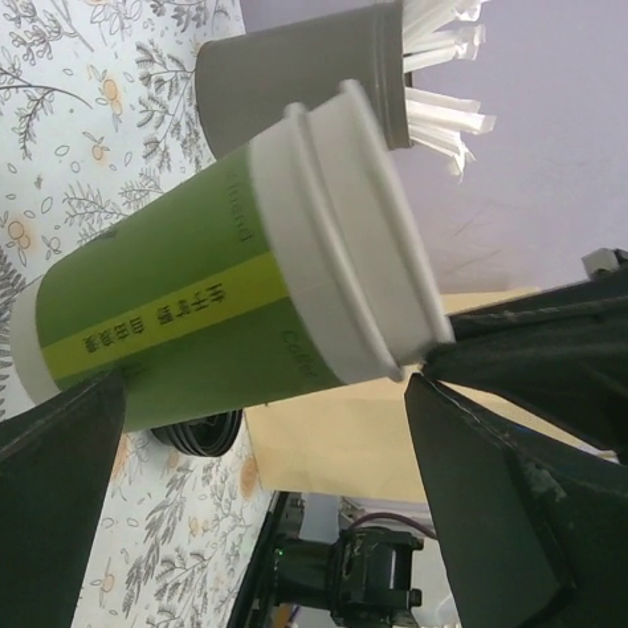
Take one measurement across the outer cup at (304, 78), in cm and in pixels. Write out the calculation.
Physical size ≈ 15.5 cm
Edge pixels: (197, 85), (402, 73)
Size in pixels = √((402 − 197)² + (85 − 73)²) = 205 px
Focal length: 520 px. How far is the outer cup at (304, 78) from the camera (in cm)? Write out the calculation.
Depth = focal length × physical size / size in pixels = 520 × 15.5 / 205 = 39.3 cm
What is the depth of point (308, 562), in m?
0.51
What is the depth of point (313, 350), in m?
0.13
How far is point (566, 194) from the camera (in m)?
0.54
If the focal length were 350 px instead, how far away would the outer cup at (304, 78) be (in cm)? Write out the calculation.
Depth = focal length × physical size / size in pixels = 350 × 15.5 / 205 = 26.5 cm
